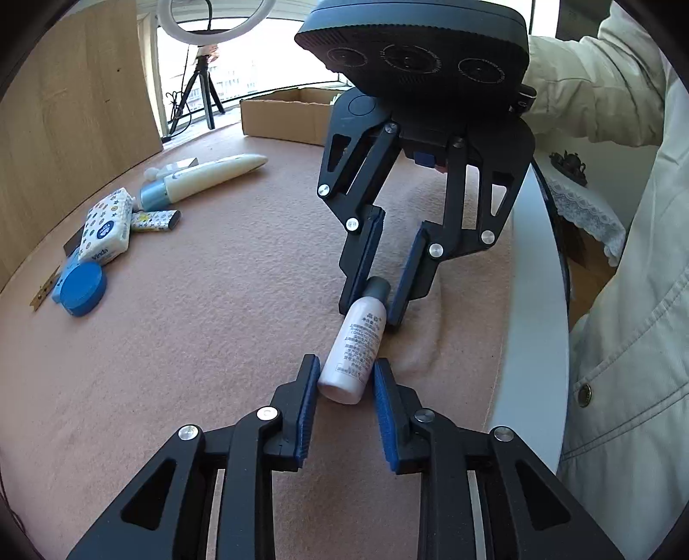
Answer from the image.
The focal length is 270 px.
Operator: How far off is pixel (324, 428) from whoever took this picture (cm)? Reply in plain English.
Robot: It's roughly 11.9 cm from the lens.
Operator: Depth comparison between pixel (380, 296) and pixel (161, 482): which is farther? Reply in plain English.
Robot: I'd go with pixel (380, 296).
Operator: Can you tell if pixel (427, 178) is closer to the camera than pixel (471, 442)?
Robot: no
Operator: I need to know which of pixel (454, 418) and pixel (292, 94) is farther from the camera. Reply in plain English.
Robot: Farther: pixel (292, 94)
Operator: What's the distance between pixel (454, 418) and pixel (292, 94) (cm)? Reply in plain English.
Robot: Around 61.3 cm, point to point.
